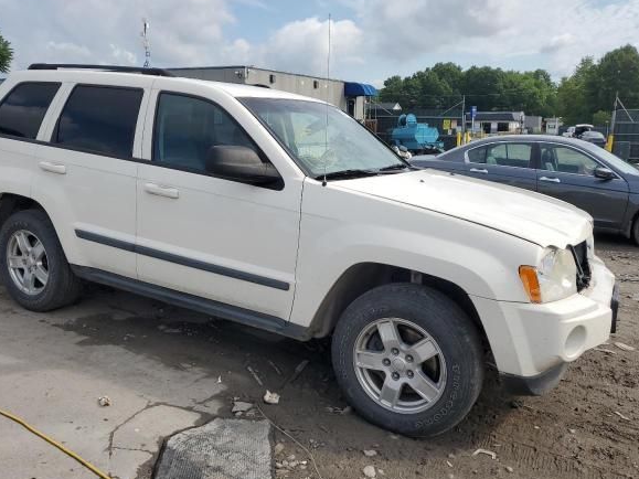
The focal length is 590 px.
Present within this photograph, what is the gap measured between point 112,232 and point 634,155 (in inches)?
787

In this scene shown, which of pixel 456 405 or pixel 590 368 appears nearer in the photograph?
pixel 456 405

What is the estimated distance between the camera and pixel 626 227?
8158 mm

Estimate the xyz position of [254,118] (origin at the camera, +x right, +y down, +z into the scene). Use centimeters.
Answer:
(-40, -75, 363)

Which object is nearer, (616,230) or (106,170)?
(106,170)

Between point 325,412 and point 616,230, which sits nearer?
point 325,412

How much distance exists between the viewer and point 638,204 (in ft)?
26.3

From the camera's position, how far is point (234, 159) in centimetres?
330

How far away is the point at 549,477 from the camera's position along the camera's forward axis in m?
2.89

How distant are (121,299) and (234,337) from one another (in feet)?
4.36

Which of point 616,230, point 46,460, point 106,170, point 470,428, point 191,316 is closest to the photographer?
point 46,460

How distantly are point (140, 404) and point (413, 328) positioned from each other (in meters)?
1.61

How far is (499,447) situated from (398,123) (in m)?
24.2

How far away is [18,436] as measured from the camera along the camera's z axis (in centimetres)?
294

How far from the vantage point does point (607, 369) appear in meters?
4.13

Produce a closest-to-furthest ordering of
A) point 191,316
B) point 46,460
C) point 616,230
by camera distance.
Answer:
point 46,460
point 191,316
point 616,230

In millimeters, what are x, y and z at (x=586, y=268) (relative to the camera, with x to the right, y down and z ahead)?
(1572, 173, 3472)

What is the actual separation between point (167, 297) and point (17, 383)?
1.03 meters

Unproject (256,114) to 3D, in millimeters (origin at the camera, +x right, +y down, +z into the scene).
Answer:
(-395, -786, 3685)

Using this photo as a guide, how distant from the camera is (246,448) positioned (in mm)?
2954

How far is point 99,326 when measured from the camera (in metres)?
4.51

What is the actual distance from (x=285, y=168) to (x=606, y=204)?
629 cm

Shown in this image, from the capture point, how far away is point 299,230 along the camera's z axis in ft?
10.9
